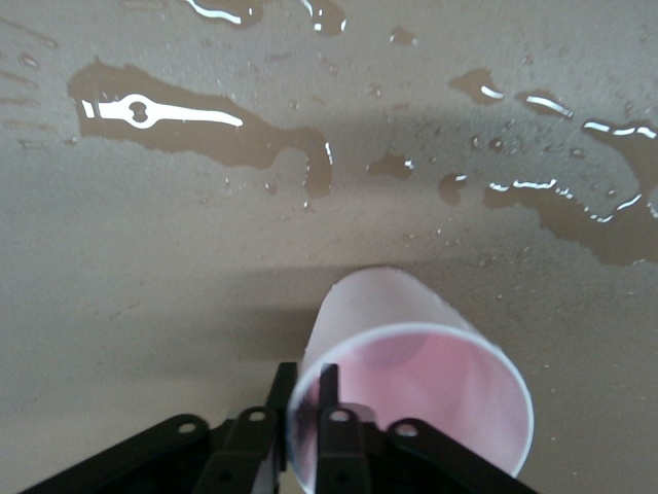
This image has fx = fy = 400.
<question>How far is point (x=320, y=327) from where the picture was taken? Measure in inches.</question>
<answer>6.3</answer>
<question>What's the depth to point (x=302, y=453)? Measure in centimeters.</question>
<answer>13.1</answer>
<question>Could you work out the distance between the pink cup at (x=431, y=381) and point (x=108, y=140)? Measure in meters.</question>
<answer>0.183</answer>
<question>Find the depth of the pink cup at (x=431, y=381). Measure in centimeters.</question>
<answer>18.8</answer>
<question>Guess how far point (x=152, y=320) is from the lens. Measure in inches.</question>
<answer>7.8</answer>
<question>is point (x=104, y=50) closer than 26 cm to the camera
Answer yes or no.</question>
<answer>yes</answer>
